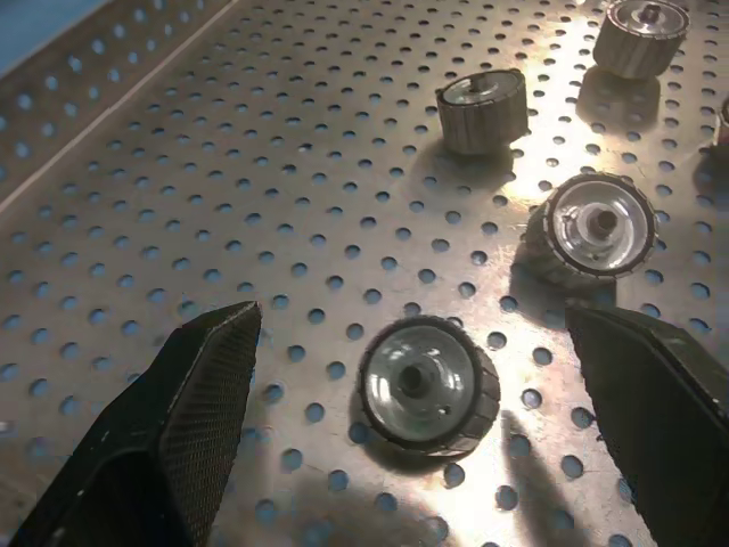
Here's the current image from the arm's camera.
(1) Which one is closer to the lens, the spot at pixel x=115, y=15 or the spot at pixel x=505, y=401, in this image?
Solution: the spot at pixel x=505, y=401
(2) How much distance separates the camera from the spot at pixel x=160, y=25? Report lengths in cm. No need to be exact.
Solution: approximately 26 centimeters
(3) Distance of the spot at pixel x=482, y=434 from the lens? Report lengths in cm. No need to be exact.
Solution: approximately 12 centimeters
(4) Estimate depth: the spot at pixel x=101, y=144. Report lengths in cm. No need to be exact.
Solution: approximately 23 centimeters
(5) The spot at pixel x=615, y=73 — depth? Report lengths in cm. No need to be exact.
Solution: approximately 22 centimeters
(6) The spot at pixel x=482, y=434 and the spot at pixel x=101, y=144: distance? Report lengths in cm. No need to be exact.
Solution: approximately 23 centimeters
